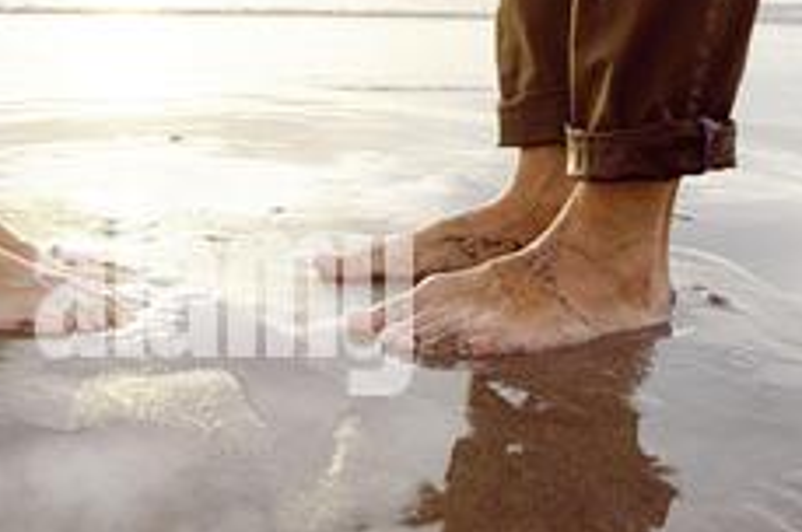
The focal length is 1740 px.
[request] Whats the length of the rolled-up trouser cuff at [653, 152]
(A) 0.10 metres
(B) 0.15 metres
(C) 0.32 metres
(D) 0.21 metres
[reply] B
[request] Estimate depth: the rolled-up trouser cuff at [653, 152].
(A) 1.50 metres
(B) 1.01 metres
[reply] A
